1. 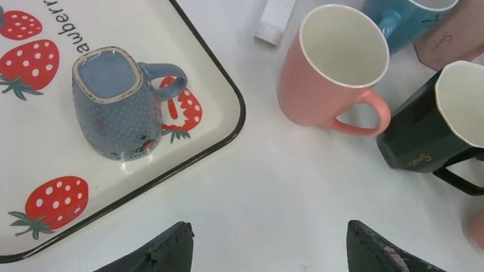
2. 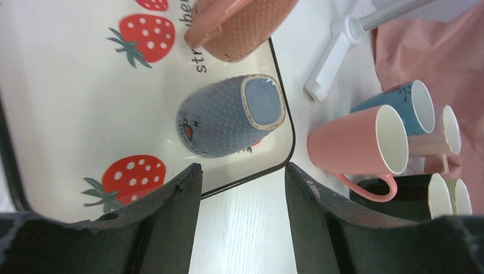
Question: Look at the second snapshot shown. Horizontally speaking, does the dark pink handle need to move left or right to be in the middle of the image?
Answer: Left.

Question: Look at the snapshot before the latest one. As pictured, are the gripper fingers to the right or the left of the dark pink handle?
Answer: Left.

